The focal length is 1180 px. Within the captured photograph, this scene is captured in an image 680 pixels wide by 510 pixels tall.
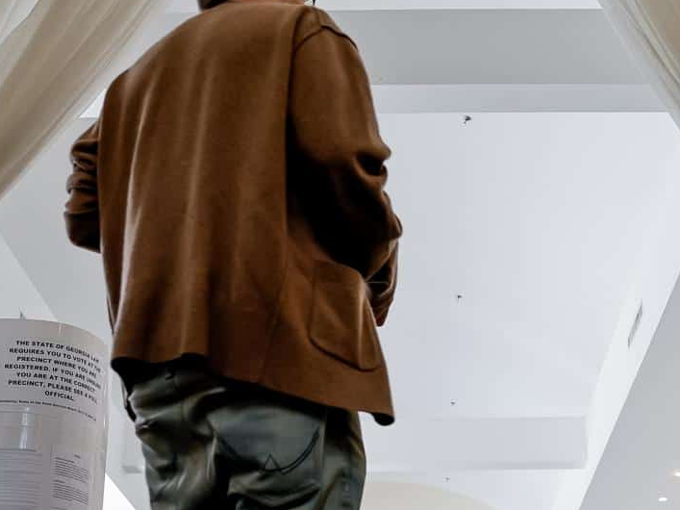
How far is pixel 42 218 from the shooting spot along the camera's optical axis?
771cm

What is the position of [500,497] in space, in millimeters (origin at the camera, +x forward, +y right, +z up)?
(15532, 2165, -3262)

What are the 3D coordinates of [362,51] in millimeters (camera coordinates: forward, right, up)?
(5445, 109, 907)

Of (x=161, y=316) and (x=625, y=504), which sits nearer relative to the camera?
(x=161, y=316)

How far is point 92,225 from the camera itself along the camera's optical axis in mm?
1967

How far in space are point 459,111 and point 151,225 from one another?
4211 mm

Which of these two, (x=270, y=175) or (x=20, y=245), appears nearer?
(x=270, y=175)

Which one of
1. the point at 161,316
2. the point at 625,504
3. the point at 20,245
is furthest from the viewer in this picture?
the point at 625,504

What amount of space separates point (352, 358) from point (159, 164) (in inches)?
16.5

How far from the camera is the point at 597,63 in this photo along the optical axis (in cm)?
541

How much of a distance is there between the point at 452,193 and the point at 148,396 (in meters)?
6.63

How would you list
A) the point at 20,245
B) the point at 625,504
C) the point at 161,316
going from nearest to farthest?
the point at 161,316 < the point at 20,245 < the point at 625,504

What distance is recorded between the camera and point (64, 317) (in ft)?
28.7

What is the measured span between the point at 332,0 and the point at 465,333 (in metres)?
5.27

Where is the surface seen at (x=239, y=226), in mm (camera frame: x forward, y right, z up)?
(1644, -136, 36)

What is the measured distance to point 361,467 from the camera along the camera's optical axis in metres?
1.62

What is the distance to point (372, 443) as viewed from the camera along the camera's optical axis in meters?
10.5

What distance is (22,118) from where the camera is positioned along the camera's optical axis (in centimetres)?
290

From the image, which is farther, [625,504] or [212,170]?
[625,504]

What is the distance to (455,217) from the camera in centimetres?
844

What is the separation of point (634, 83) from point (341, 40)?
3852 mm

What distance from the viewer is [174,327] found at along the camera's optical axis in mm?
1582

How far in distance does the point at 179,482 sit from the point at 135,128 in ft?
1.90
